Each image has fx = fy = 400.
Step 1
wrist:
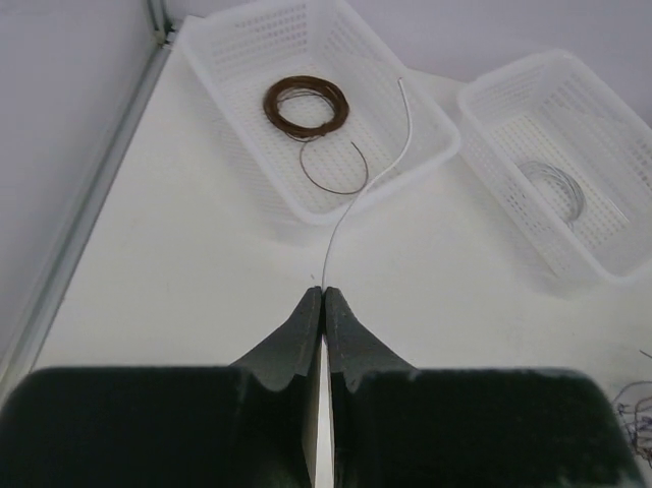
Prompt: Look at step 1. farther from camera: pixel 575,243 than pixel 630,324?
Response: No.

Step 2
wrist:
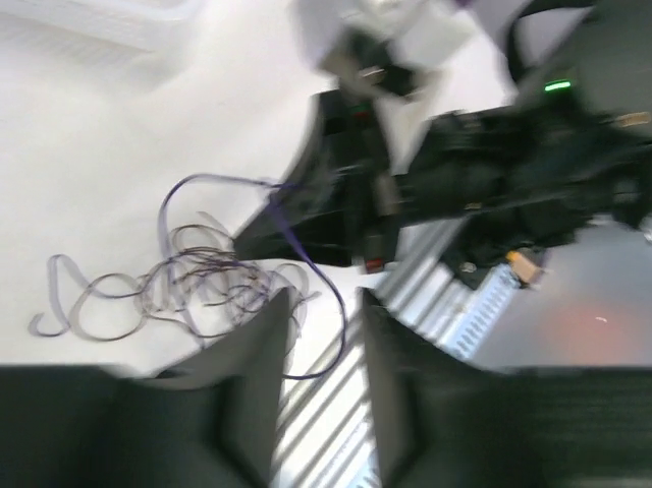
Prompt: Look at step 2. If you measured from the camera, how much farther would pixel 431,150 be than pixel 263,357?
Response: Pixel 431,150 is 112 mm farther back.

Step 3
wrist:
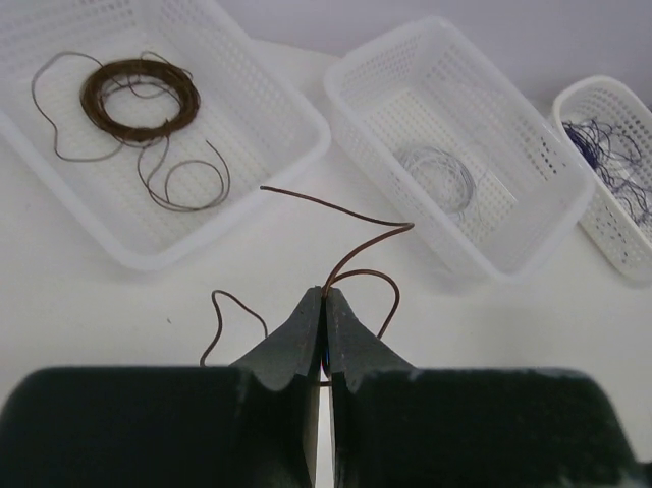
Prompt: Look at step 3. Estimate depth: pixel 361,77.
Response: It's 530 mm away.

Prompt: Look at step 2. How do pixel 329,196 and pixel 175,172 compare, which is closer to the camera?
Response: Pixel 329,196.

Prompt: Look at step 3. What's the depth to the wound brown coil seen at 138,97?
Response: Approximately 512 mm.

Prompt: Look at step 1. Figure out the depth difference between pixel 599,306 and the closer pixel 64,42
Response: 81 mm more distance.

